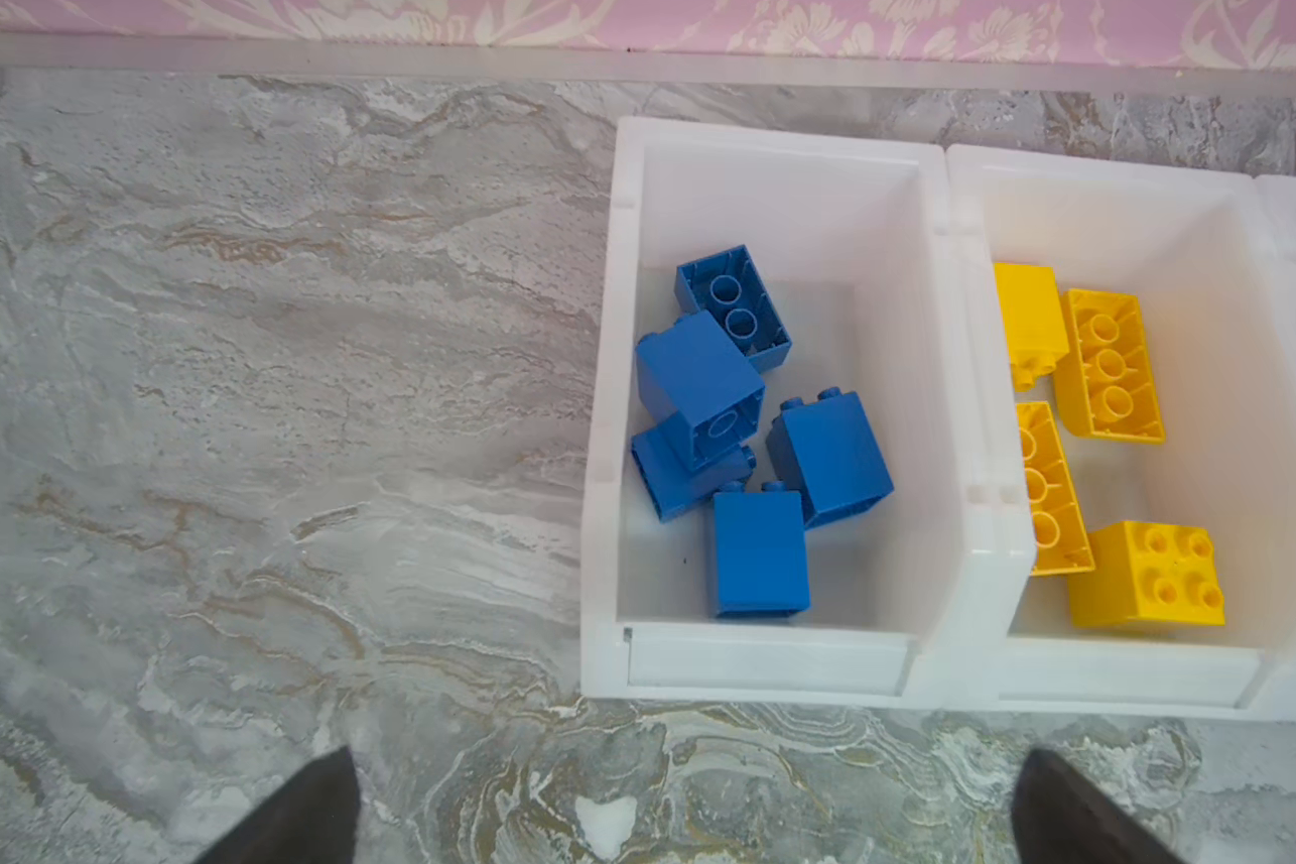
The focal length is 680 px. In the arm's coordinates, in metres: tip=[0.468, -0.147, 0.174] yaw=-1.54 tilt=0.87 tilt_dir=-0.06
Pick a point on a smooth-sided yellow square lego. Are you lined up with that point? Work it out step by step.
Smooth-sided yellow square lego: pixel (1025, 283)
Where the gripper would land if lowered straight down: (631, 741)
Offset right in the image: about 0.159 m
Offset up in the image: about 0.161 m
Image right, in the arm's axes = (cos(yaw), sin(yaw)) = (cos(-1.54), sin(-1.54)) = (0.031, -1.000)
Image up, in the arm's axes = (-sin(yaw), cos(yaw)) = (1.000, 0.031)
Move = offset right * image right + offset up * image up = 0.159 * (0.031, -1.000) + 0.161 * (1.000, 0.031) = (0.166, -0.154) m
Goal = tip + move = (0.468, -0.147) + (0.166, -0.154) = (0.634, -0.301) m
Length of the move = sqrt(0.166^2 + (-0.154)^2) = 0.226 m
Lined up (within 0.02 m)? 0.226 >= 0.02, so no
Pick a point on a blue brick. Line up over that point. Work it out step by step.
Blue brick: pixel (823, 448)
Where the gripper would land if lowered straight down: (631, 741)
Offset right in the image: about 0.067 m
Offset up in the image: about 0.093 m
Image right, in the arm's axes = (cos(yaw), sin(yaw)) = (cos(-1.54), sin(-1.54)) = (0.031, -1.000)
Image up, in the arm's axes = (-sin(yaw), cos(yaw)) = (1.000, 0.031)
Move = offset right * image right + offset up * image up = 0.067 * (0.031, -1.000) + 0.093 * (1.000, 0.031) = (0.095, -0.064) m
Goal = tip + move = (0.468, -0.147) + (0.095, -0.064) = (0.563, -0.211) m
Length of the move = sqrt(0.095^2 + (-0.064)^2) = 0.115 m
Lined up before the move (within 0.02 m)? 0.115 >= 0.02, so no
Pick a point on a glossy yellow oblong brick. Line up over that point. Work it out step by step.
Glossy yellow oblong brick: pixel (1152, 582)
Where the gripper would land if lowered straight down: (631, 741)
Offset right in the image: about 0.176 m
Offset up in the image: about 0.046 m
Image right, in the arm's axes = (cos(yaw), sin(yaw)) = (cos(-1.54), sin(-1.54)) = (0.031, -1.000)
Image up, in the arm's axes = (-sin(yaw), cos(yaw)) = (1.000, 0.031)
Move = offset right * image right + offset up * image up = 0.176 * (0.031, -1.000) + 0.046 * (1.000, 0.031) = (0.051, -0.175) m
Goal = tip + move = (0.468, -0.147) + (0.051, -0.175) = (0.519, -0.322) m
Length of the move = sqrt(0.051^2 + (-0.175)^2) = 0.182 m
Lined up before the move (within 0.02 m)? 0.182 >= 0.02, so no
